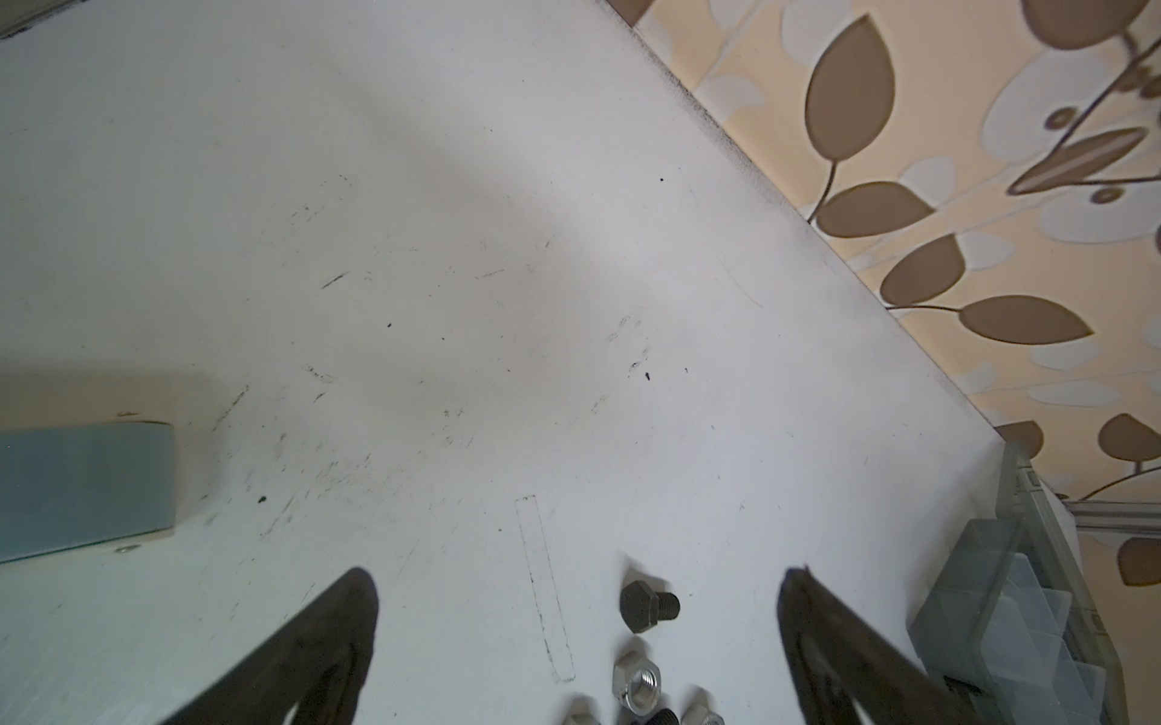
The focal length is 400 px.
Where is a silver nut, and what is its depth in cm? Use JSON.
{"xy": [635, 673], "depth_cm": 21.6}
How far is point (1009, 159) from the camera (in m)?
0.358
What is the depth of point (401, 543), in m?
0.188
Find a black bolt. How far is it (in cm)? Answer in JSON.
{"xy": [647, 608], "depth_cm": 22.2}
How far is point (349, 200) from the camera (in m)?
0.214
